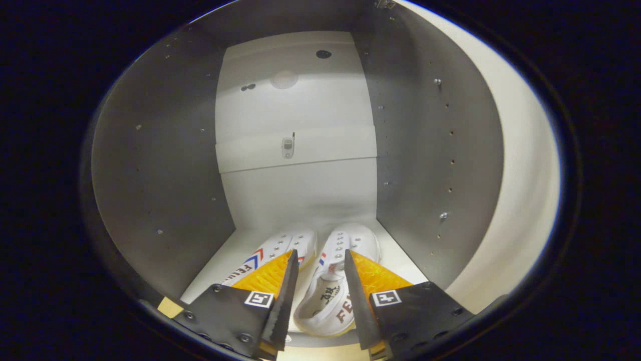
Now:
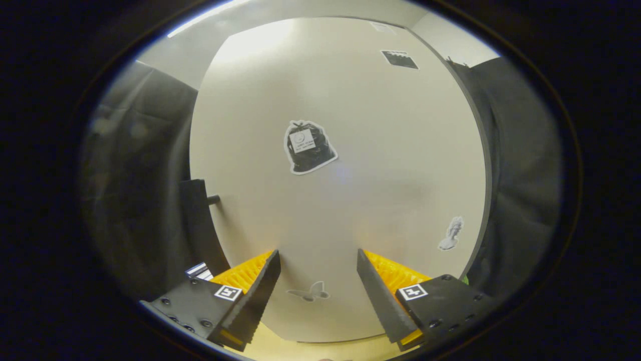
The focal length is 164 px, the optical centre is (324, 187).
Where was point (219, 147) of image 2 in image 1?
out of view
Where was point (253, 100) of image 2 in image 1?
out of view
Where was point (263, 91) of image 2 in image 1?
out of view
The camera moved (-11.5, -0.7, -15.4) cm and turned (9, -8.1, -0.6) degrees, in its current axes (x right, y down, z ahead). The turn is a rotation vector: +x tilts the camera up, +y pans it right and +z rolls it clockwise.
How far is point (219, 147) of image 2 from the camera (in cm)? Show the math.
In image 1: out of view, so can't triangulate
Depth by eye ≈ 15.7 cm
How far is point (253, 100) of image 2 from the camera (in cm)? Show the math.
In image 1: out of view, so can't triangulate
Depth by eye ≈ 14.7 cm
